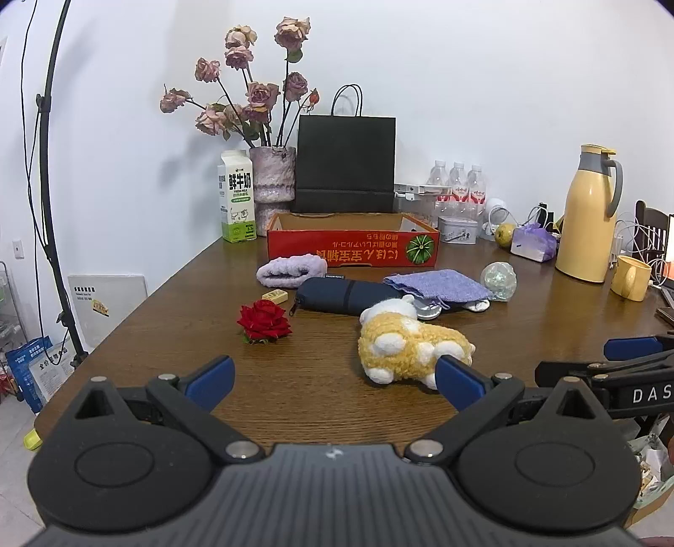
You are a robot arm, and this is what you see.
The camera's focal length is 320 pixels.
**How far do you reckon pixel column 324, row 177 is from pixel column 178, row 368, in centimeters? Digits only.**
62.1

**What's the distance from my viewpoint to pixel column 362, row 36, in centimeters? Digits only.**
72.3

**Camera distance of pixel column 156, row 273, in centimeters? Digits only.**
95.8

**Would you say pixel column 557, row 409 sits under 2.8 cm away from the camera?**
No.

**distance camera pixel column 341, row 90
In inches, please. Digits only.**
30.4

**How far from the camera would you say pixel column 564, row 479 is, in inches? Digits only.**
1.6

